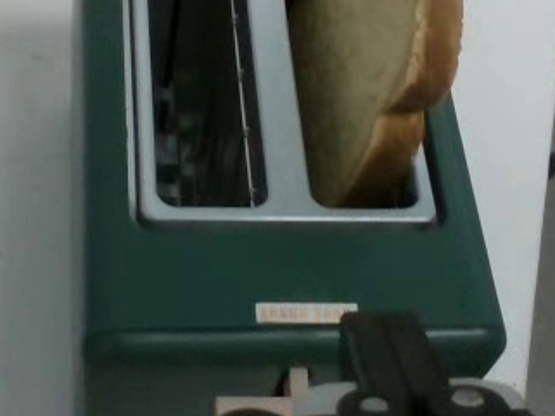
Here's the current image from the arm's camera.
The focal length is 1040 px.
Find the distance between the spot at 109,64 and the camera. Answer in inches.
~13.7 in

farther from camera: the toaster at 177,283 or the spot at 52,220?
the spot at 52,220

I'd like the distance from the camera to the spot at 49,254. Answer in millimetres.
~478 mm

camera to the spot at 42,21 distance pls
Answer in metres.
~0.551 m

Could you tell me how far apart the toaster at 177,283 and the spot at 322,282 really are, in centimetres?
~4.3 cm

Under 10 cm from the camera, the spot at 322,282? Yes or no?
no

